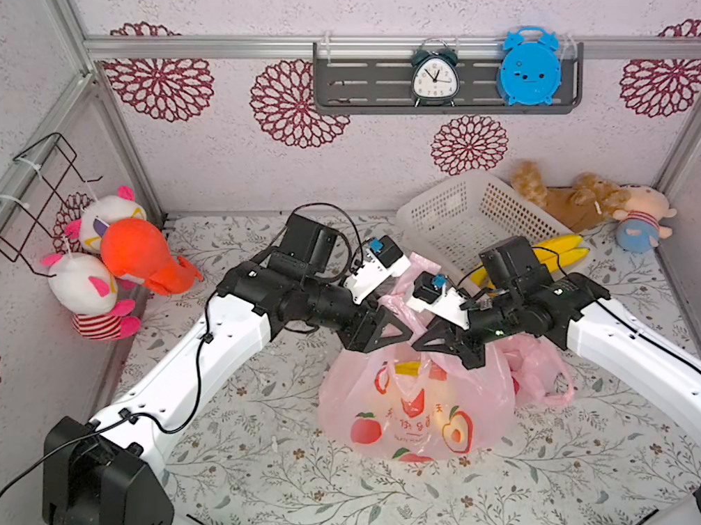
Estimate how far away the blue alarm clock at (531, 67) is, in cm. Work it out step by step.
Physical span ~ 10.7 cm
Endpoints: (501, 67), (561, 67)
Apparent span = 561 - 501 = 60 px
Focal length ~ 520 px
Distance = focal length * physical span / apparent span = 520 * 10.7 / 60 = 92.7 cm
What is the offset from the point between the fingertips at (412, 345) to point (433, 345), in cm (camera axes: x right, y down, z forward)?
3.0, -0.2, -1.1
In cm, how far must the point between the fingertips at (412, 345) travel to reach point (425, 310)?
10.2
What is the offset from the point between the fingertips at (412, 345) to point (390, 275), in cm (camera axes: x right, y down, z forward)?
-3.5, -10.7, -9.3
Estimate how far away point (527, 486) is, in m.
0.847
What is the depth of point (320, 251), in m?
0.636
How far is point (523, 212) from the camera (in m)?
1.132
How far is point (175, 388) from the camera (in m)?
0.467
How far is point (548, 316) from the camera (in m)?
0.593
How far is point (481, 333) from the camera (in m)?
0.693
